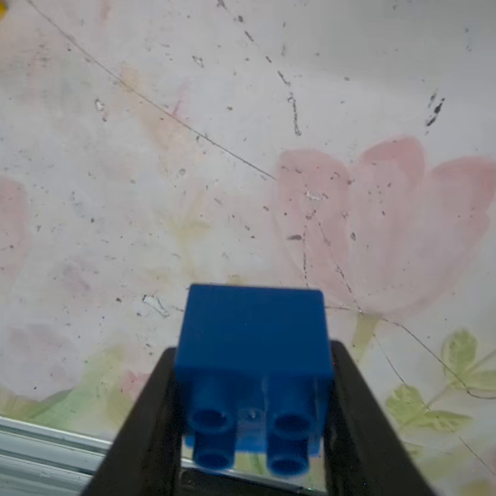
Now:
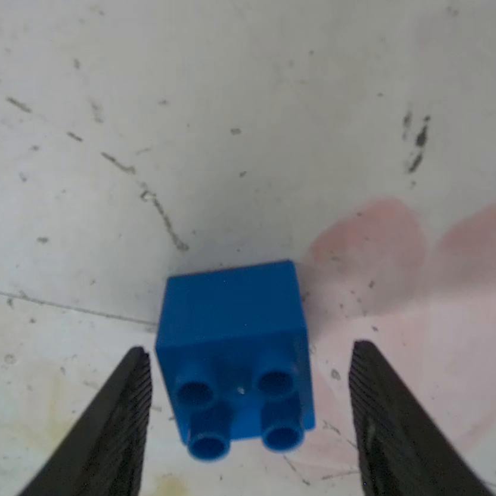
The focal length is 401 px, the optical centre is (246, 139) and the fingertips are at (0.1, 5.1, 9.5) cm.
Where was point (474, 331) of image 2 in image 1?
[438, 232]
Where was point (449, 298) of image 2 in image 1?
[428, 206]
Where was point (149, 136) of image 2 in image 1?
[304, 69]
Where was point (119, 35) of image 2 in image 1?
[309, 16]
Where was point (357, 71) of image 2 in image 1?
[415, 65]
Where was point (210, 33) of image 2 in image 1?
[351, 27]
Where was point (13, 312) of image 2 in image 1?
[196, 145]
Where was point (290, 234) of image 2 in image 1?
[355, 142]
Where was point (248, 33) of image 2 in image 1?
[369, 32]
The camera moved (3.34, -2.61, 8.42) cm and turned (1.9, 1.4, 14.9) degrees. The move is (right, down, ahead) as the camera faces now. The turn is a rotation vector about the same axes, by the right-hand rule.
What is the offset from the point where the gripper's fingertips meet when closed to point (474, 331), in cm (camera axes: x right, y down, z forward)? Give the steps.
Match in image 1: (438, 232)
Lens distortion: small
Corrected for the turn = (438, 232) rotated by (-1.9, -1.4, -14.9) degrees = (446, 194)
Shift in y = 194 - 331 = -137 px
Pixels from centre = 194 - 139 = 55 px
Depth = (focal length × move down - pixels from centre × move ahead) / shift = (401 × (-2.61) - 55 × 8.42) / (-137) = (-1046.61 - 463.1) / (-137) = -1509.71 / (-137) = 11.0 cm
Right of the camera ≈ 6.3 cm
Down from the camera ≈ 4.9 cm
Offset = (right, down, depth) - fingertips = (6.3, 4.9, 11.0) - (0.1, 5.1, 9.5) = (6.2, -0.2, 1.5) cm
Would the fingertips close on that exact spot? no
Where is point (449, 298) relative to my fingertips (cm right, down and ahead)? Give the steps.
Match in image 1: (428, 206)
Lens distortion: small
Corrected for the turn = (428, 206) rotated by (-1.9, -1.4, -14.9) degrees = (430, 171)
Shift in y = 171 - 298 = -127 px
Pixels from centre = 171 - 139 = 32 px
Depth = (focal length × move down - pixels from centre × move ahead) / shift = (401 × (-2.61) - 32 × 8.42) / (-127) = (-1046.61 - 269.44) / (-127) = -1316.05 / (-127) = 10.4 cm
Right of the camera ≈ 5.3 cm
Down from the camera ≈ 3.9 cm
Offset = (right, down, depth) - fingertips = (5.3, 3.9, 10.4) - (0.1, 5.1, 9.5) = (5.2, -1.2, 0.9) cm
Would the fingertips close on that exact spot? no
